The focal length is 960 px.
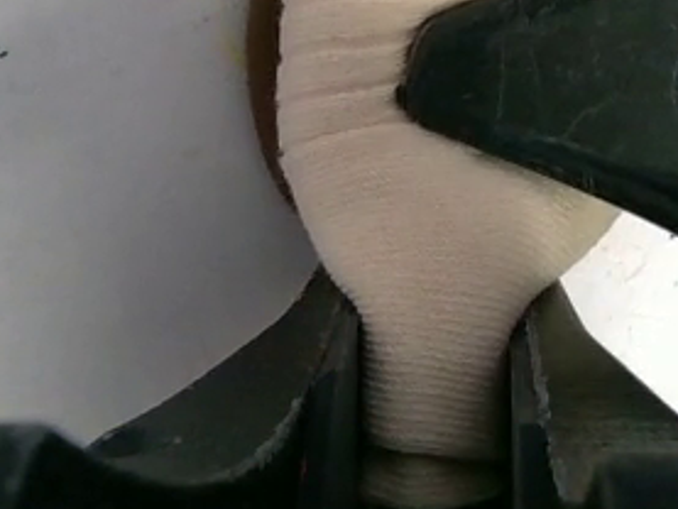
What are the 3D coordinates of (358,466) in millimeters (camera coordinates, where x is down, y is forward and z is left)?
(19, 89, -2)

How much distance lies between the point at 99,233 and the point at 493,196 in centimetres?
5.4

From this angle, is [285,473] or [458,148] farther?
[458,148]

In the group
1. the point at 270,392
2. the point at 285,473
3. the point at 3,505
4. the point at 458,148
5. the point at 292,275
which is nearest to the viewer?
the point at 3,505

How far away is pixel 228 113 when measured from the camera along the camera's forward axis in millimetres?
138

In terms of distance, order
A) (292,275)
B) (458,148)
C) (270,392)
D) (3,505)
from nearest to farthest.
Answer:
(3,505) → (270,392) → (458,148) → (292,275)

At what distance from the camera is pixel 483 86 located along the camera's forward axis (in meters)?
0.11

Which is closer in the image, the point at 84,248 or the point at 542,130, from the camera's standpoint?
the point at 542,130

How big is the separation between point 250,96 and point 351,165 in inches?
1.02

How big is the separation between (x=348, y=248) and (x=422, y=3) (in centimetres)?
3.2

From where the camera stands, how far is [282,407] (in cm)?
8.8

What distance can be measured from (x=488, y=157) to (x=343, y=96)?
2.0cm

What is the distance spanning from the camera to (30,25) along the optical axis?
0.12m

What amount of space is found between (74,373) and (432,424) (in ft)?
0.17

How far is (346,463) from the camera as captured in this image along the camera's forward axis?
82 millimetres

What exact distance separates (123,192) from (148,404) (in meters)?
0.03

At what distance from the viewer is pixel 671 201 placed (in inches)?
4.15

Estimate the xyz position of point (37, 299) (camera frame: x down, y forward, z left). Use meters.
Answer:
(0.006, 0.134, 0.039)

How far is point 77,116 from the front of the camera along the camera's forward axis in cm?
12.7

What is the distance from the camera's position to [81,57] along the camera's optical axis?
12.4 centimetres

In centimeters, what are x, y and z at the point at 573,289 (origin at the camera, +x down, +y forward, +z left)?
(0.7, 19.2, -4.8)

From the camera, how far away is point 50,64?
0.12 meters

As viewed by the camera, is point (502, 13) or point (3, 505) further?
point (502, 13)
